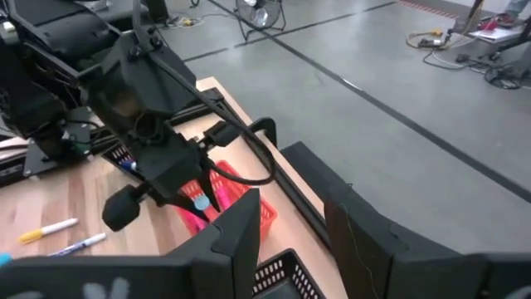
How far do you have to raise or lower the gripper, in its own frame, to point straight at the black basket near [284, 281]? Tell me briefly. The gripper should go 24.2cm down.
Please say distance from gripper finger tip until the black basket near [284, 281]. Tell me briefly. Around 30.6cm to the black basket near [284, 281].
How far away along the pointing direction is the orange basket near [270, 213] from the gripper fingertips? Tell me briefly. 24.6cm or so.
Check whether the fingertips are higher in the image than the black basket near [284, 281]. Yes.
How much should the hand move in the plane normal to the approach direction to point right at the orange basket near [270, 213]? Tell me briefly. 0.6cm to the left and 17.2cm down in the gripper frame.
